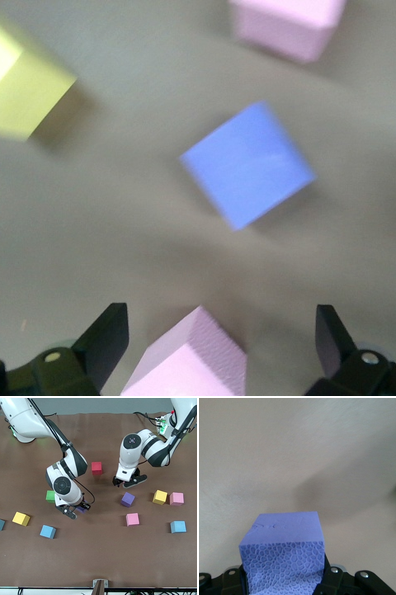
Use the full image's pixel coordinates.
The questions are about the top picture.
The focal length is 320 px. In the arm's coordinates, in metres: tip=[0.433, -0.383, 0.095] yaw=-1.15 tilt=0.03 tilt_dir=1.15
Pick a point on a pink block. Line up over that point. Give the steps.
Pink block: pixel (191, 357)
Spot straight below the gripper: (231, 267)
Offset right in the picture ≈ -0.025 m
Offset up in the picture ≈ -0.044 m
Picture right, in the arm's axes = (cos(yaw), sin(yaw)) = (cos(-1.15), sin(-1.15)) = (0.408, -0.913)
Picture up, in the arm's axes = (-sin(yaw), cos(yaw)) = (0.913, 0.408)
Move = offset right × picture right + offset up × picture up = -0.025 × (0.408, -0.913) + (-0.044) × (0.913, 0.408) = (-0.050, 0.005) m
New position = tip + move = (0.433, -0.383) + (-0.050, 0.005) = (0.383, -0.378) m
Length of the move = √((-0.050)² + 0.005²) = 0.050 m
Already lined up (within 0.02 m)? 0.050 ≥ 0.02, so no
